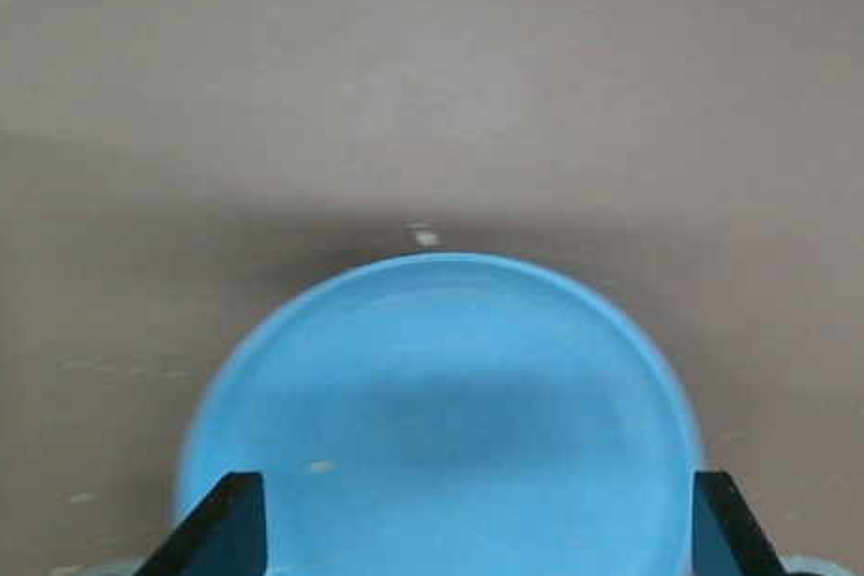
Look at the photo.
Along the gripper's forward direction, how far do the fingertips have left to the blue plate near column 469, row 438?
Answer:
131 mm along the approach axis.
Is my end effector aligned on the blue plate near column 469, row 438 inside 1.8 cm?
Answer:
no
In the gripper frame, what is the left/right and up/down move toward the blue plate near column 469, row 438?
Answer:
It's 14 mm left and 42 mm down.
